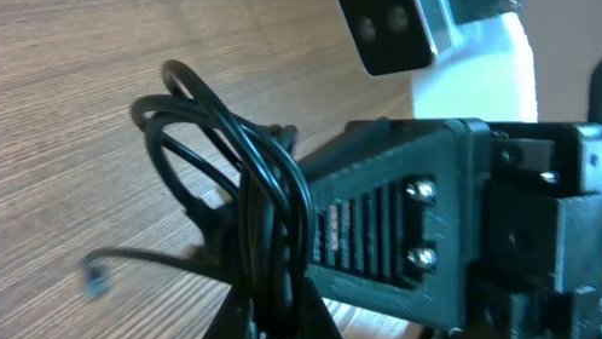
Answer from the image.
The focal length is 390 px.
### If I drew a straight line from the spot at pixel (420,327) to the spot at pixel (9,76), how long would it be, in centimetres?
46.3 centimetres.

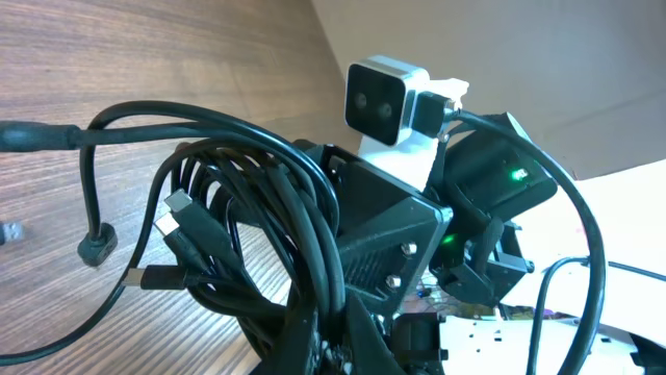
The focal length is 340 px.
### If I drew a straight line from the spot at pixel (646,81) to the spot at pixel (638,141), how long would it be, in centimetres?
11.8 centimetres.

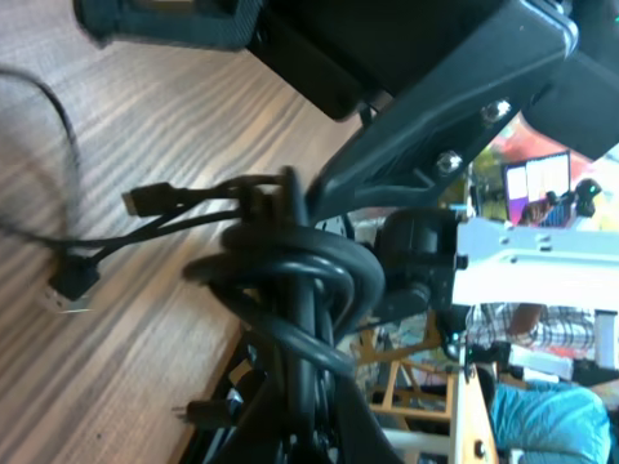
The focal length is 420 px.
### If I drew a straight line from the spot at pixel (517,400) to the spot at pixel (183,156), how long would it be, in centimetres?
218.5 centimetres.

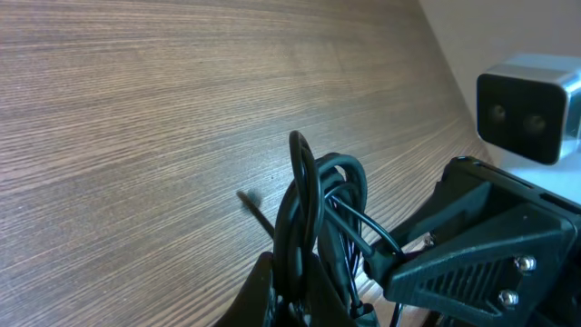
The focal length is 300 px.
### If I drew a straight line from the spot at pixel (75,256) to the spot at pixel (243,143), how long would it be, in centimetres?
17.8 centimetres.

